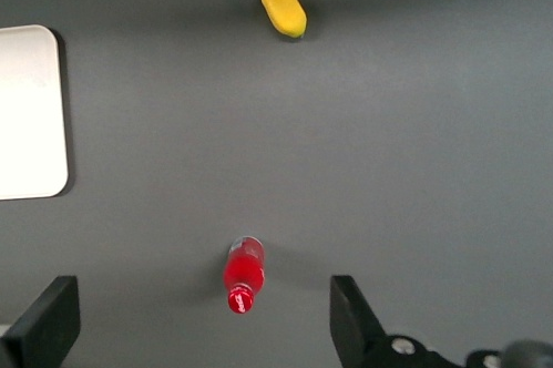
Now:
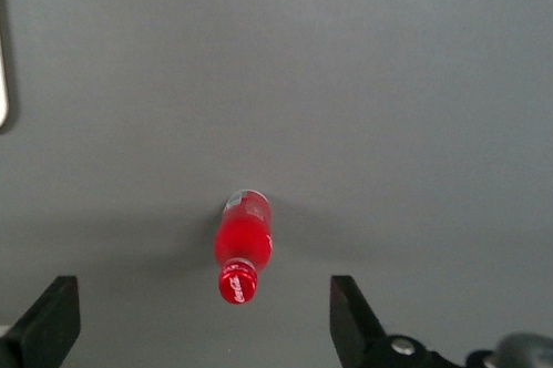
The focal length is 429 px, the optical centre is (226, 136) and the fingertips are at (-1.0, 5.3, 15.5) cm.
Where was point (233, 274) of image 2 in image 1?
[237, 293]
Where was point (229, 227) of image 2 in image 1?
[234, 262]
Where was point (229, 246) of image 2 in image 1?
[234, 275]
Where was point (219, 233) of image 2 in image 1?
[227, 266]
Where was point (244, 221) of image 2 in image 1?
[244, 258]
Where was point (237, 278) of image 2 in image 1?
[240, 296]
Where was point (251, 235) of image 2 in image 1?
[249, 268]
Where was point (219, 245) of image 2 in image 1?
[227, 275]
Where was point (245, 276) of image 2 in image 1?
[245, 294]
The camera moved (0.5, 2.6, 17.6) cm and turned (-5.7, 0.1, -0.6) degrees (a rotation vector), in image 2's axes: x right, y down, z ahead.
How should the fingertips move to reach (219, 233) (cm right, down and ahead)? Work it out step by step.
In image 1: (227, 266)
Lens distortion: small, but the point shifts too little to triangulate reliably
Estimated depth ≈ 39.0 cm
Right of the camera = (x - centre x) * depth / focal length = (219 - 226) * 39.0 / 429 = -0.6 cm
Down from the camera = (y - centre y) * depth / focal length = (233 - 136) * 39.0 / 429 = 8.8 cm
Offset = (right, down, depth) - fingertips = (-0.6, 8.8, 39.0) - (-1.0, 5.3, 15.5) = (0.4, 3.5, 23.5) cm
Would the fingertips close on that exact spot? no
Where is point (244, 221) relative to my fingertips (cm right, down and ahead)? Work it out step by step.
In image 1: (244, 258)
Lens distortion: small
Without the rotation = (244, 258) rotated by (5.7, -0.1, 0.6) degrees = (242, 213)
Shift in y = 213 - 221 = -8 px, too small to triangulate
Estimated depth ≈ 39.2 cm
Right of the camera = (x - centre x) * depth / focal length = (244 - 226) * 39.2 / 429 = 1.6 cm
Down from the camera = (y - centre y) * depth / focal length = (221 - 136) * 39.2 / 429 = 7.8 cm
Offset = (right, down, depth) - fingertips = (1.6, 7.8, 39.2) - (-1.0, 5.3, 15.5) = (2.6, 2.5, 23.7) cm
Would the fingertips close on that exact spot? no
